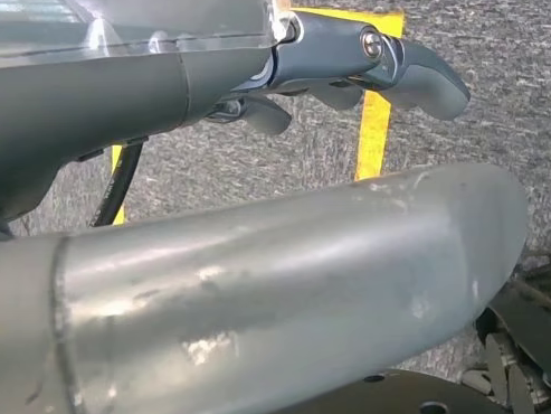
Prompt: distance camera point (528, 28)
Use centimetres. Tell me briefly.
Response: Point (528, 28) appears at a camera distance of 53.6 centimeters.

Prompt: What is the true 3D distance from point (528, 28) to point (516, 81), in centimetres? Tell me briefly.
Response: The straight-line distance between point (528, 28) and point (516, 81) is 6.0 centimeters.

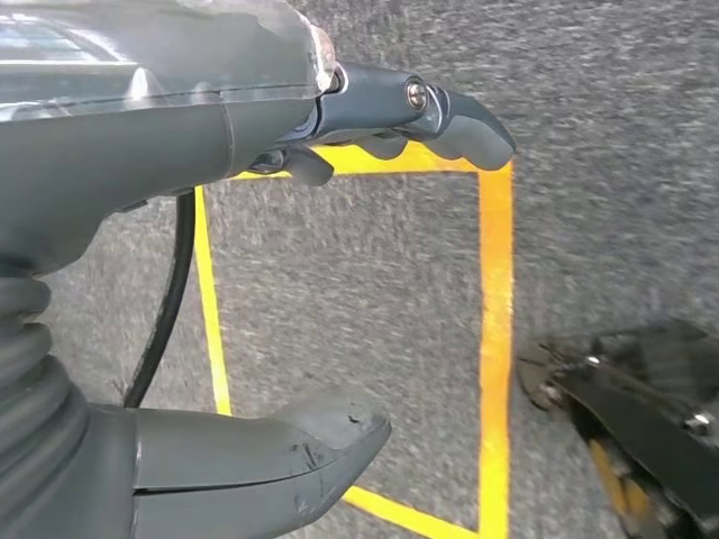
Prompt: distance camera point (704, 346)
Use centimetres. Tell me briefly.
Response: Point (704, 346) appears at a camera distance of 50.8 centimeters.

Prompt: What is the true 3D distance from point (672, 171) to point (709, 98), in centimetres? Tell me briefly.
Response: The straight-line distance between point (672, 171) and point (709, 98) is 7.8 centimeters.

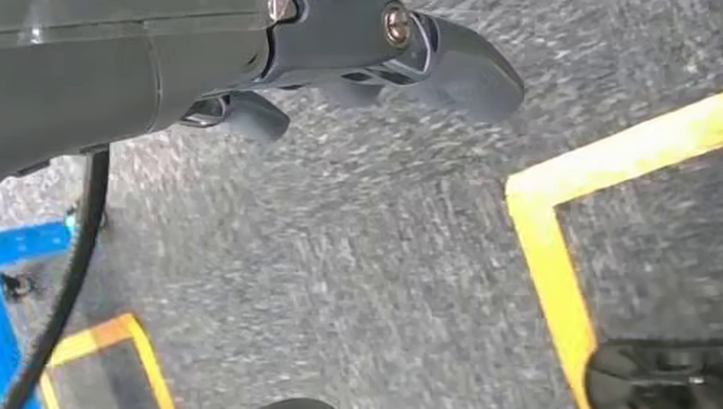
Prompt: distance camera point (210, 225)
Use centimetres. Tell me briefly.
Response: Point (210, 225) appears at a camera distance of 89.1 centimeters.

Prompt: What is the true 3D distance from point (141, 310) to point (513, 222), in centimetres? Tell me briefly.
Response: The straight-line distance between point (141, 310) and point (513, 222) is 64.6 centimeters.

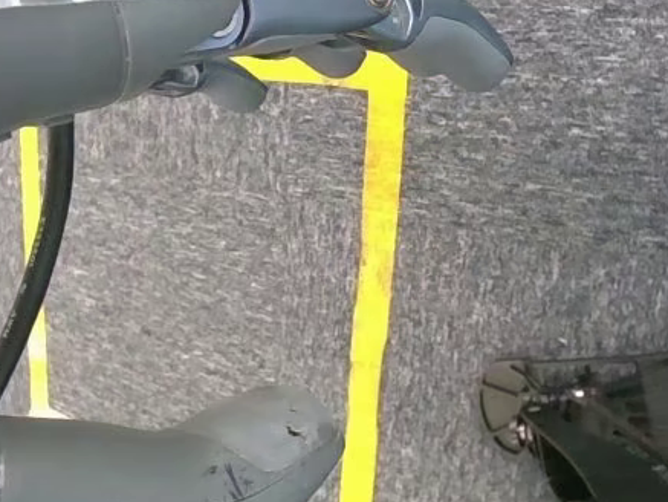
Prompt: distance camera point (554, 323)
Use centimetres. Tell me briefly.
Response: Point (554, 323) appears at a camera distance of 63.1 centimeters.

Prompt: What is the true 3D distance from point (381, 306) to point (346, 325), in centimetres? Tell me briefly.
Response: The straight-line distance between point (381, 306) and point (346, 325) is 5.0 centimeters.

